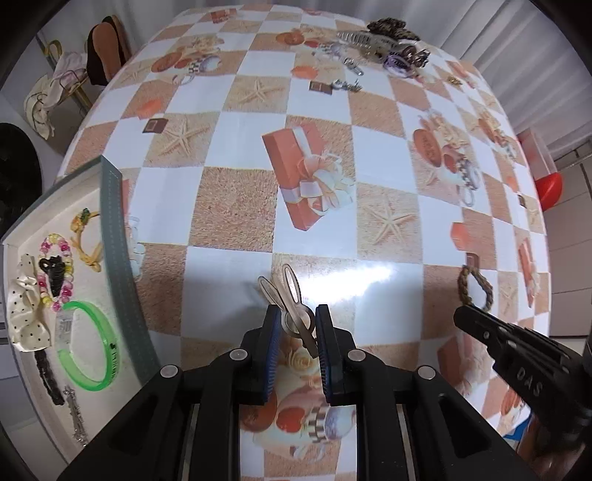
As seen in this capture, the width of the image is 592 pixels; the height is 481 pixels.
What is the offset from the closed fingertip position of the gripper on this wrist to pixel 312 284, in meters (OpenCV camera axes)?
(0.010, -0.012, 0.030)

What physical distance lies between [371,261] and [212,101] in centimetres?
21.0

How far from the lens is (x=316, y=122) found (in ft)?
0.617

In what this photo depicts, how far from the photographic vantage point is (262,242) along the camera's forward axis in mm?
161

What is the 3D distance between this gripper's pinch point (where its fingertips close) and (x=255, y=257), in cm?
5.1

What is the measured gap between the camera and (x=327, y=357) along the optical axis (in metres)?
0.081

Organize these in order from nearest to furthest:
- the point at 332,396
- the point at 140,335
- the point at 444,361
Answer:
the point at 332,396 < the point at 140,335 < the point at 444,361

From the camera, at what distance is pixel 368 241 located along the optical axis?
0.566 feet

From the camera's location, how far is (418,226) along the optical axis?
0.597 ft

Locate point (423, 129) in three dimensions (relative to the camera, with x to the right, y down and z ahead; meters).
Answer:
(0.147, -0.144, 0.210)

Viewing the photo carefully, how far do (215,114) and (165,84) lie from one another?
9.8cm

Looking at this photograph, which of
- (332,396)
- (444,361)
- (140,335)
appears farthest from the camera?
(444,361)

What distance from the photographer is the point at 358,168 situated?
18.4 cm

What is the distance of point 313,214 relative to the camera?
0.170m

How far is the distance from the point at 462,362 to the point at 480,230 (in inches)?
5.67

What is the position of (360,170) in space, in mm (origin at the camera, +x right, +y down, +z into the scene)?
(53, -71, 184)

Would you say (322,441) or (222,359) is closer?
(222,359)

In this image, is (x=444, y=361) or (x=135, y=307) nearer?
(x=135, y=307)

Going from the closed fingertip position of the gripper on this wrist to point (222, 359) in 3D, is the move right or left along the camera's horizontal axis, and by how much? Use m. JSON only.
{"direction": "left", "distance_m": 0.028}

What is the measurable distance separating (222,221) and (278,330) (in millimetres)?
94

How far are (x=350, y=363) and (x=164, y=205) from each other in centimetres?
16.7

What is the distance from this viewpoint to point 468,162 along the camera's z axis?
0.701ft

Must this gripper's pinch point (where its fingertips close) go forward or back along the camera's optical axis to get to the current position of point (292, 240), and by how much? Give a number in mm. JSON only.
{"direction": "forward", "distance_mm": 34}

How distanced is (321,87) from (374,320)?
0.236m

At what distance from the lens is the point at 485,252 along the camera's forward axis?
19.1 centimetres

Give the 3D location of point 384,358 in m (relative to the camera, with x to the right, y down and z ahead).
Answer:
(0.068, 0.084, 0.157)
